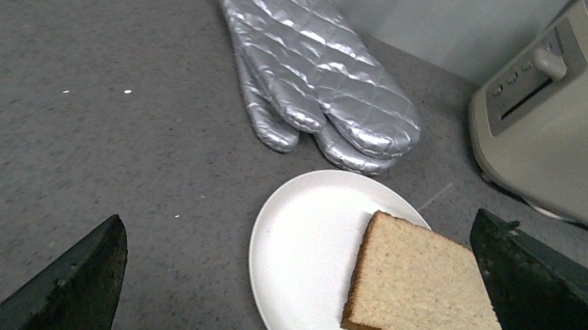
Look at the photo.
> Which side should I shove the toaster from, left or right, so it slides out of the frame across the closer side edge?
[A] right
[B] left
[B] left
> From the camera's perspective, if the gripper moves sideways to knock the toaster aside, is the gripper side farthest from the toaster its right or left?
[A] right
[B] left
[B] left
